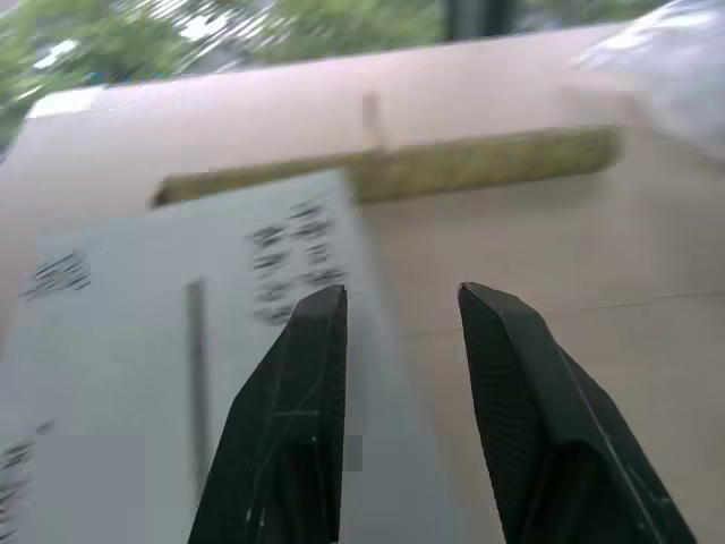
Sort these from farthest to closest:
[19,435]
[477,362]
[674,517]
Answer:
[19,435]
[477,362]
[674,517]

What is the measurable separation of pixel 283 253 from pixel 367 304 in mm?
39

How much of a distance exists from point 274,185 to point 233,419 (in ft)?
0.442

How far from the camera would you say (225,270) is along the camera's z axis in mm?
156

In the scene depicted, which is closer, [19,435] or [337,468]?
[337,468]

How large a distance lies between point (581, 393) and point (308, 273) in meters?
0.102

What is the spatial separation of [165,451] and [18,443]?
0.047 metres

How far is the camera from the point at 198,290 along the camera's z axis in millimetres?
152

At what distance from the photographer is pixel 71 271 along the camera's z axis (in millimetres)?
165

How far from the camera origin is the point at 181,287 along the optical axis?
0.153 m

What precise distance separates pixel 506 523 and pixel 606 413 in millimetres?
25

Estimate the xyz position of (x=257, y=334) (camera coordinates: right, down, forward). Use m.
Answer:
(-0.032, 0.019, 0.137)

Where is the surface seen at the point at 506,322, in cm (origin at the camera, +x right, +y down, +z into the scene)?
(2.4, 0.8, 7.5)

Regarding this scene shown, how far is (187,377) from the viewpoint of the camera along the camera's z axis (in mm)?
130

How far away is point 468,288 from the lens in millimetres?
99

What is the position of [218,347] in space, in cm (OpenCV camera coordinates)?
(-4.4, 2.2, 13.6)

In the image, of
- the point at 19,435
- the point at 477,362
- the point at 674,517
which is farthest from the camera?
the point at 19,435

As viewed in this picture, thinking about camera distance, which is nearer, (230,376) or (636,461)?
(636,461)

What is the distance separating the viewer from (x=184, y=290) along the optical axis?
0.152 metres

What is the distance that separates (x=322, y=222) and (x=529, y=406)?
0.388ft

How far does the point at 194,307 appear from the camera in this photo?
14.7 centimetres

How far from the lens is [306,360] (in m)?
0.070

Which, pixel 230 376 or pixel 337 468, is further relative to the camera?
pixel 230 376
